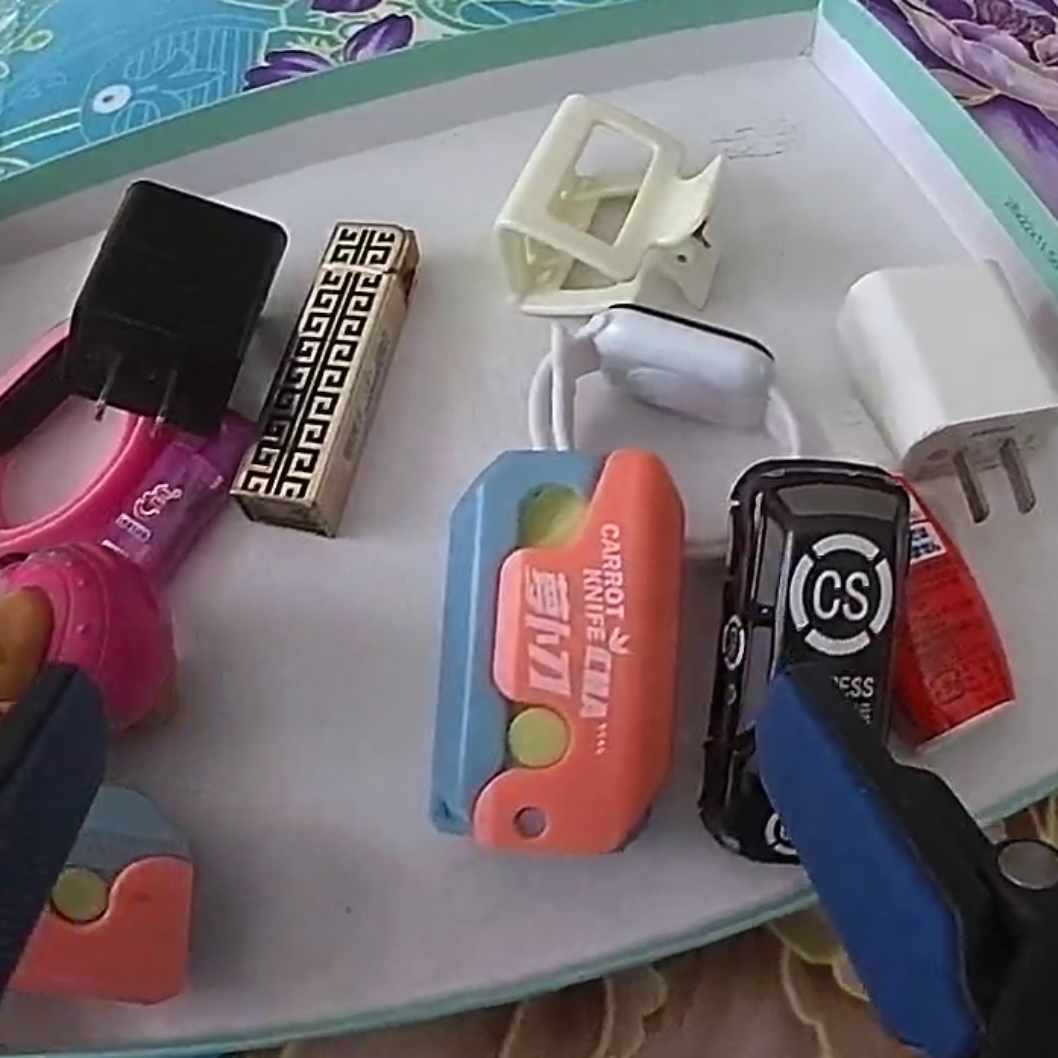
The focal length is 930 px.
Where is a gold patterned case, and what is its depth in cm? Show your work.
Position in the image: (330, 377)
Edges: (282, 357), (378, 391)
Span in the image = sqrt((378 - 282)^2 + (391 - 357)^2) = 102 px
Actual span ≈ 2.3 cm
Distance from the camera = focal length * actual span / span in the image = 930 * 2.3 / 102 = 21.0 cm
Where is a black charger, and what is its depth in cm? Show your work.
Position in the image: (163, 308)
Edges: (86, 278), (254, 336)
Span in the image = sqrt((254 - 86)^2 + (336 - 278)^2) = 178 px
Actual span ≈ 3.8 cm
Distance from the camera = focal length * actual span / span in the image = 930 * 3.8 / 178 = 19.9 cm
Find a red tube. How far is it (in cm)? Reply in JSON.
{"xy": [955, 620], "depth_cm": 15.1}
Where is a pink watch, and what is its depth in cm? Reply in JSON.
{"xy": [41, 468], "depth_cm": 22.3}
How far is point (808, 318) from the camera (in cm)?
21.4
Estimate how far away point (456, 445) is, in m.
0.209
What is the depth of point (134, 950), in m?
0.139
